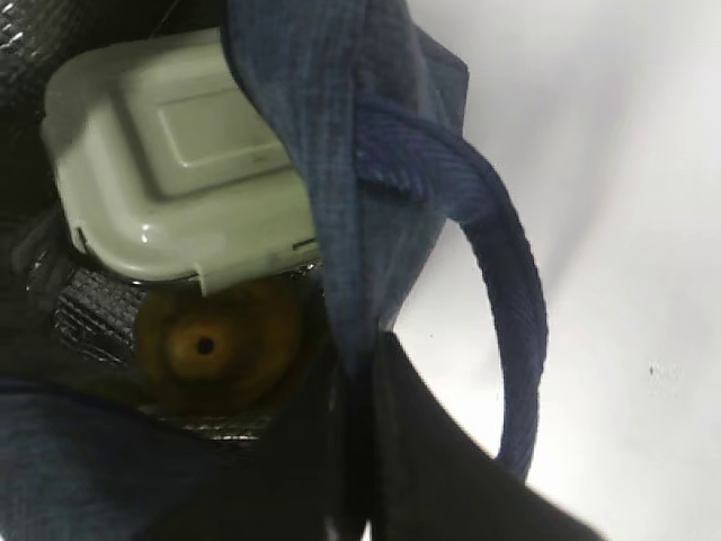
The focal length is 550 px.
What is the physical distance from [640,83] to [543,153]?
5.5cm

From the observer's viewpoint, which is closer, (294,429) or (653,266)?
(294,429)

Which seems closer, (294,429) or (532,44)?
(294,429)

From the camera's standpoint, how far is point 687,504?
25.2 centimetres

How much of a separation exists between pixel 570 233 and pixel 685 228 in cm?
5.0

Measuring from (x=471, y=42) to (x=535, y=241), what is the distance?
0.106m

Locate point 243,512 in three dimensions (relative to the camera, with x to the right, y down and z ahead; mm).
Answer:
(-13, 29, 61)

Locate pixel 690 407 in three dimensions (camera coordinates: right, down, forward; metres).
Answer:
(0.149, 0.072, 0.254)

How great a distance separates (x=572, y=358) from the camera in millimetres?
265

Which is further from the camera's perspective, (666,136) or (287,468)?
(666,136)

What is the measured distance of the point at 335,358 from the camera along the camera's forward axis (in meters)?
0.101

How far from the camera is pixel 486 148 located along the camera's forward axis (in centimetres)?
27.7

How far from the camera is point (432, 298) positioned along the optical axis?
274mm

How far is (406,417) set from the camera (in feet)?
0.273

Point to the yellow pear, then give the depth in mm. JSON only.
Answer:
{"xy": [215, 344], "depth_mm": 194}

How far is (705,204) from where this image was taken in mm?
258

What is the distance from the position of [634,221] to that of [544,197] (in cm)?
4.2

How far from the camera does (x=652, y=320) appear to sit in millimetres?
259

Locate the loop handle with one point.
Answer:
(513, 283)
